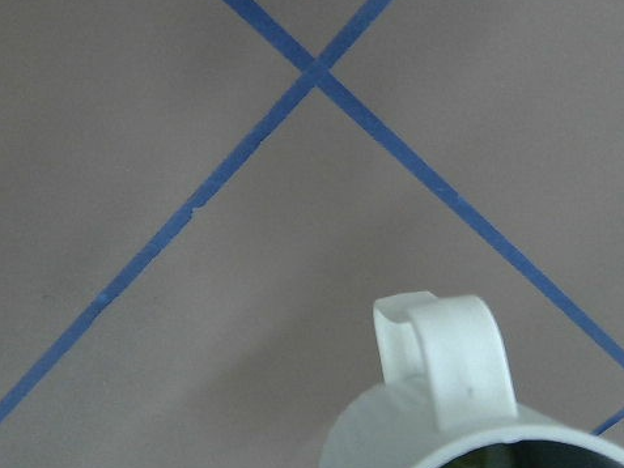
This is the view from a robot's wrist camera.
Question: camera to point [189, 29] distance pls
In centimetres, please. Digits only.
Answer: 29.8

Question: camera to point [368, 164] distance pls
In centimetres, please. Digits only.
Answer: 35.1

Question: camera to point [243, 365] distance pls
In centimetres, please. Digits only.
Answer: 40.8

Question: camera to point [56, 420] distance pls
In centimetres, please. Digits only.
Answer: 40.2

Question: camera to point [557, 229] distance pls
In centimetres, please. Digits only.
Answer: 39.9

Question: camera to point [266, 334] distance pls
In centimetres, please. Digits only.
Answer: 39.9

